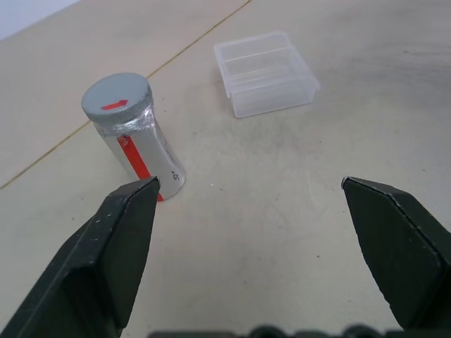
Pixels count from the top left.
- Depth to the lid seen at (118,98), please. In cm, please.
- 19cm
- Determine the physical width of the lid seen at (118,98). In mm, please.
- 48mm
